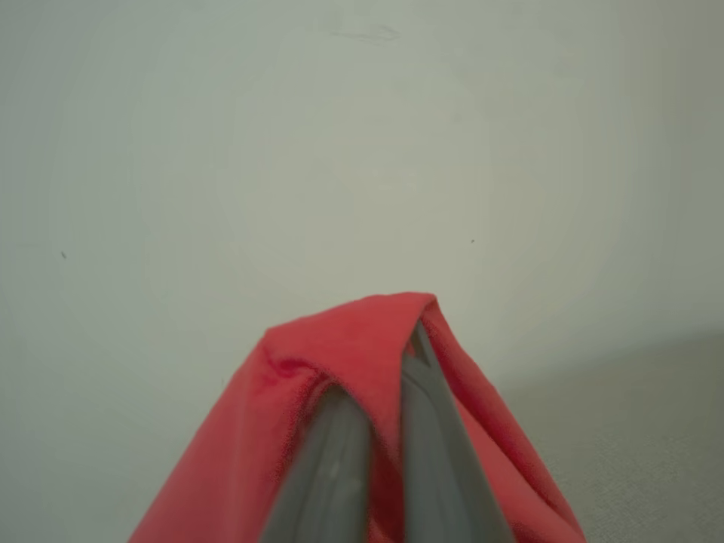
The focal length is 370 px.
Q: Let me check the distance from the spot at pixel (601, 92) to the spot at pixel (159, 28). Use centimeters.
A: Approximately 61.2 cm.
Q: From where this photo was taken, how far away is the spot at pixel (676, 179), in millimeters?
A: That's 600 mm.
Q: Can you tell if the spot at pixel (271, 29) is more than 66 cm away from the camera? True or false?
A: false
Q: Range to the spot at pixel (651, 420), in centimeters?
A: 34.9 cm, roughly.
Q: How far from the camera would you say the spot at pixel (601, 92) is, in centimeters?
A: The camera is 54.6 cm from the spot at pixel (601, 92).
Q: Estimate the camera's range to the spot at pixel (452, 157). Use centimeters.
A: Maybe 53.6 cm.
